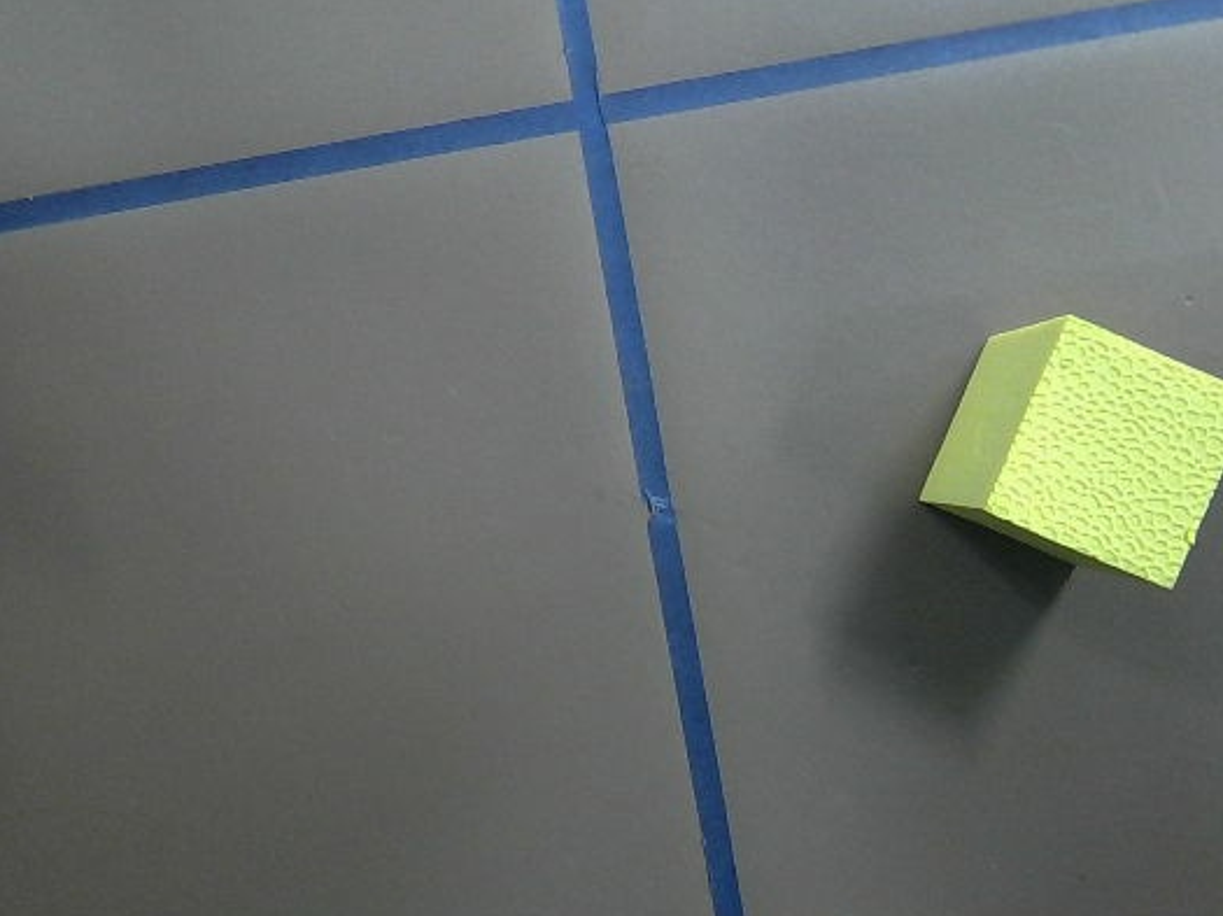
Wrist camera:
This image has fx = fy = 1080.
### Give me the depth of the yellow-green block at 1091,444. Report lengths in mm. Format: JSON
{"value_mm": 308}

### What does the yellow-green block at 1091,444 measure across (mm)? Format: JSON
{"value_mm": 80}

